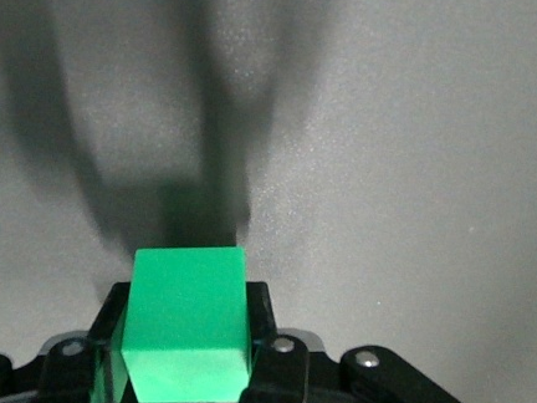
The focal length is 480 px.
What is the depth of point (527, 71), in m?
0.14
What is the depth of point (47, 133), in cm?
13.8
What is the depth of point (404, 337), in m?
0.21
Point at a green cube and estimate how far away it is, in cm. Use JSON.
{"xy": [185, 347], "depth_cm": 12.7}
